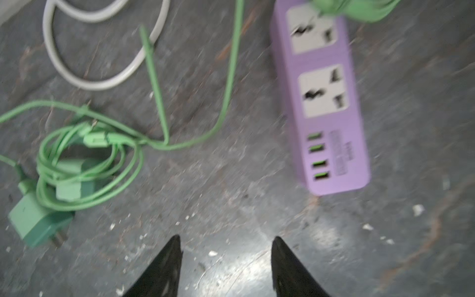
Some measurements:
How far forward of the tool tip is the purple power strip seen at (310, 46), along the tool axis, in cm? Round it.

~9 centimetres

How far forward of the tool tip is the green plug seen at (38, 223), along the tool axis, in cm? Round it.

~6 centimetres

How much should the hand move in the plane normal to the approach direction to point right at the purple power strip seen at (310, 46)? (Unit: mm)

Right 70 millimetres and up 96 millimetres

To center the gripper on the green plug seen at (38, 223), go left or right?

Left

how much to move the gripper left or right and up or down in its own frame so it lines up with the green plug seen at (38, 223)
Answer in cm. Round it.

Left 20 centimetres and down 6 centimetres

